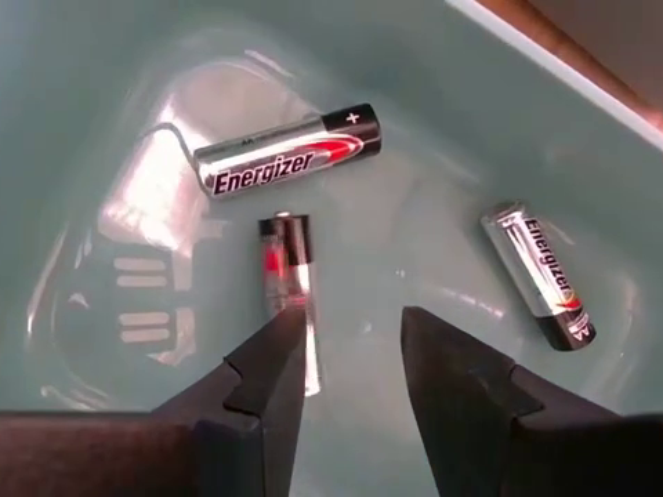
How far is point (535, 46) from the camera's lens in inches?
3.56

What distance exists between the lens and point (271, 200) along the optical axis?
0.432 feet

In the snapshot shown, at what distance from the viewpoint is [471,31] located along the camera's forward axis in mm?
90

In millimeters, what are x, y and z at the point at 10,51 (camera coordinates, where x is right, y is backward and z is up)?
(-58, -78, 35)

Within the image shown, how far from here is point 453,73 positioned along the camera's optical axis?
105 millimetres

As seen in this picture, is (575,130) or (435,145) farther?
(435,145)

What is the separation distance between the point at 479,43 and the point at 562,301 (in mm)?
81

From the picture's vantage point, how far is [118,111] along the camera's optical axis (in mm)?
118

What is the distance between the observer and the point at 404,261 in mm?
142

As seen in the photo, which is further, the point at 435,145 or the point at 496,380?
the point at 435,145

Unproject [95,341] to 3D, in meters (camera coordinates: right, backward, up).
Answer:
(-0.068, -0.125, -0.027)

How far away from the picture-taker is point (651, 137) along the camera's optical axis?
0.10m

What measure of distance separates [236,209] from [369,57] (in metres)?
0.06

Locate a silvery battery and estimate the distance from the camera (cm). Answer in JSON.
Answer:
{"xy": [287, 262], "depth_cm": 12.7}

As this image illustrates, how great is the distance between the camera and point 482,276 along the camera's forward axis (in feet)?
0.48

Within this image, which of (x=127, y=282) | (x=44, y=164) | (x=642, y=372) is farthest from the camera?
(x=642, y=372)

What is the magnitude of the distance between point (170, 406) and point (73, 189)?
83 mm

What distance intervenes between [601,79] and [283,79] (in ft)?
0.33
